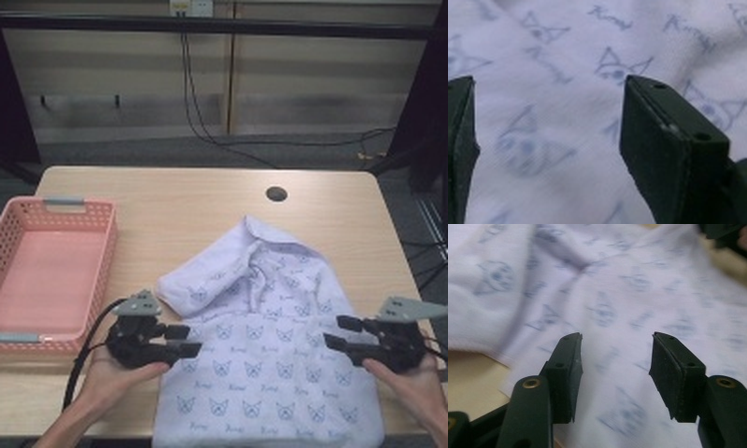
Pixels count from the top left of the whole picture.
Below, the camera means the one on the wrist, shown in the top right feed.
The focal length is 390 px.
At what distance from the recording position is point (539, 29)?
225 millimetres

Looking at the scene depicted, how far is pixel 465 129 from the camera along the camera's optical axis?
3.32 inches

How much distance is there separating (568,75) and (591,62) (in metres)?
0.015

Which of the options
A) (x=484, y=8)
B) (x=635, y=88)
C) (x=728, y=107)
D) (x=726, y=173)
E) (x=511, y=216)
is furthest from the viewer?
(x=484, y=8)

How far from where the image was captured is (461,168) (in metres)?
0.078

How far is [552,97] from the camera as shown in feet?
0.647

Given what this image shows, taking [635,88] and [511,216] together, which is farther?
[511,216]

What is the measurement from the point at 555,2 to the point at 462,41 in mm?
64

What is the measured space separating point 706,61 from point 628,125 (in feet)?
0.411

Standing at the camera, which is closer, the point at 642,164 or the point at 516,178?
the point at 642,164

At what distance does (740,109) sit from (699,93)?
0.019 m

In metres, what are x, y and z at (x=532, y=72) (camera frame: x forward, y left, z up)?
(0.206, 0.035, 0.022)

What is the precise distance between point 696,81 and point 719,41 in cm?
3.1

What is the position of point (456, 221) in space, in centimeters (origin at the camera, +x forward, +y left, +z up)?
(7.5, 2.8, -2.2)

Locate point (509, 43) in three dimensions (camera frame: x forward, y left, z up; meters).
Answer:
(0.216, 0.050, 0.039)

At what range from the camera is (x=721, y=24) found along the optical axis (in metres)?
0.230

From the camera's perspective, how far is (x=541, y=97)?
0.197 m

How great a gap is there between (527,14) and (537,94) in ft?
0.208

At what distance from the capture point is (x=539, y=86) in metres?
0.201

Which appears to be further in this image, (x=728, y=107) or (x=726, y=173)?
(x=728, y=107)

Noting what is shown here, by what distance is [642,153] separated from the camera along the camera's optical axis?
9.3cm

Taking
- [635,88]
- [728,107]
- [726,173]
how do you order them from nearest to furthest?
[726,173]
[635,88]
[728,107]

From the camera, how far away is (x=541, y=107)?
0.193 metres
